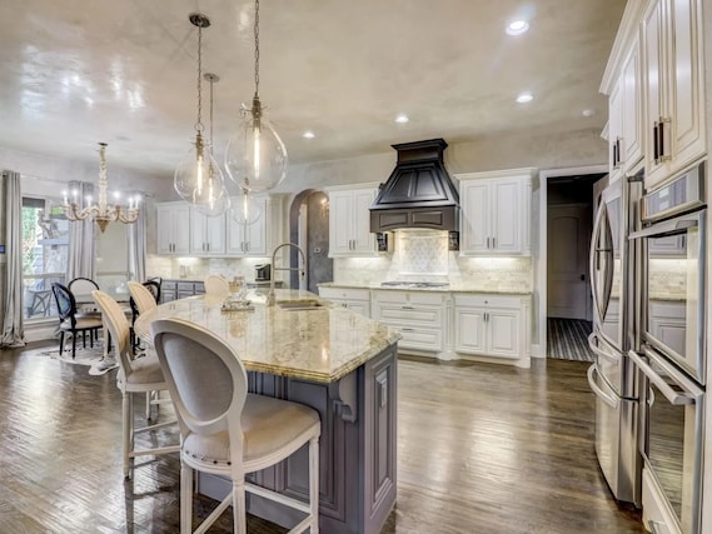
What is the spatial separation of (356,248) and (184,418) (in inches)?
176

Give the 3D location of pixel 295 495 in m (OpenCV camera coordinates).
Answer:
(-0.29, 1.11, 1.83)

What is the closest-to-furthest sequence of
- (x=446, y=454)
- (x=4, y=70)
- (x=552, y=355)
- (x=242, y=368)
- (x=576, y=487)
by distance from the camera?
(x=242, y=368) → (x=576, y=487) → (x=446, y=454) → (x=4, y=70) → (x=552, y=355)

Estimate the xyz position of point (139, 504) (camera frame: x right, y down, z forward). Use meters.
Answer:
(-1.17, 1.29, 2.09)

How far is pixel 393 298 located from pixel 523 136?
9.15 feet

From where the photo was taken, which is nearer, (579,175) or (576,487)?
(576,487)

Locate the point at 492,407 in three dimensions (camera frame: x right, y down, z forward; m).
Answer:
(1.24, 1.27, 3.35)

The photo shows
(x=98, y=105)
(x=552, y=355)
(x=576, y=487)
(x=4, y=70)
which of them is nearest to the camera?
(x=576, y=487)

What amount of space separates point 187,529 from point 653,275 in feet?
7.48

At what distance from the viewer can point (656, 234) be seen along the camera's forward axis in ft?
5.06

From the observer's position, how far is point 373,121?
4.51 m

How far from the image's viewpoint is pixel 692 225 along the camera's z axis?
1.24 m

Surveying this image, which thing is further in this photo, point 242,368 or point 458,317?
point 458,317

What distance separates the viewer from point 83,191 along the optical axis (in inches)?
255

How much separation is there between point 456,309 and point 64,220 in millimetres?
6575

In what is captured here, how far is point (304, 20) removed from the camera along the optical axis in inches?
102

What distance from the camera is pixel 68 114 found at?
4.37m

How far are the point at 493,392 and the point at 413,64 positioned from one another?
3156mm

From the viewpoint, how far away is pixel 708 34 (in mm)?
1113

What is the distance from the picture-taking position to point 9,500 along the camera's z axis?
214cm

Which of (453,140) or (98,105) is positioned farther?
(453,140)

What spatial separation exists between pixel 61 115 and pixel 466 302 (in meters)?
5.26

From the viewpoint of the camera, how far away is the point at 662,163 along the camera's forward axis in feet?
4.93
